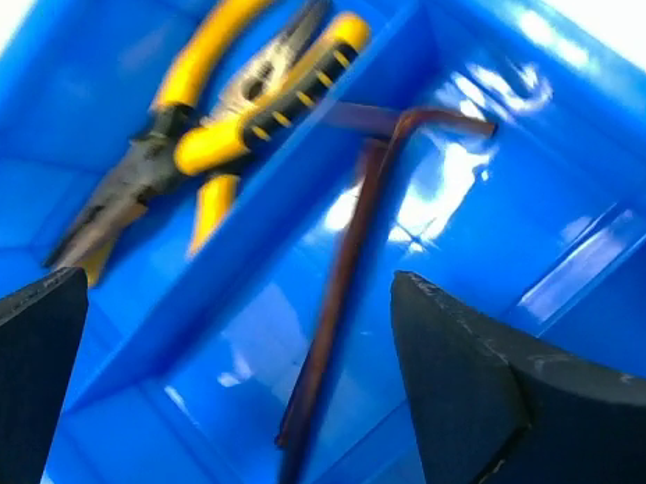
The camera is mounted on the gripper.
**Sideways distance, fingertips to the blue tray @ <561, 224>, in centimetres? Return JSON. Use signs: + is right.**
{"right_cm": 11.0}

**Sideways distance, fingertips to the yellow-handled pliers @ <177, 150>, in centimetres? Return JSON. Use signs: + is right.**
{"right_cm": -2.5}

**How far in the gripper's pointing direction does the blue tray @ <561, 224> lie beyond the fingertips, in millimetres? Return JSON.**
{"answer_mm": 36}

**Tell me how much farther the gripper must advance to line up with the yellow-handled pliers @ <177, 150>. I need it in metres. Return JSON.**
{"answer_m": 0.075}

